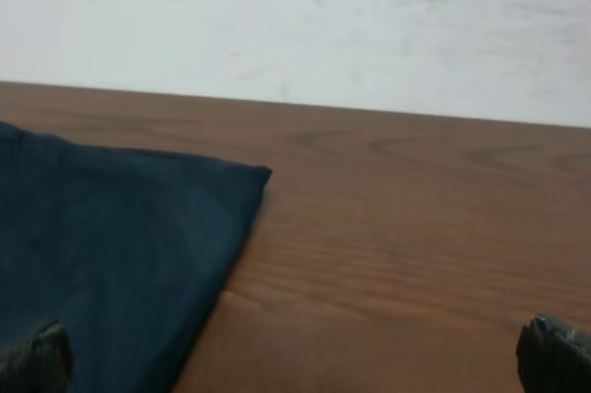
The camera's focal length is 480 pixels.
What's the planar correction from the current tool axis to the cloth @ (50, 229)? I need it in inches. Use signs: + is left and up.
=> [6.7, -4.2]
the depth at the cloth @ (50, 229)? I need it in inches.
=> 12.9
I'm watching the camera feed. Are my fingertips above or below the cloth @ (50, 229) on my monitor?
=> below
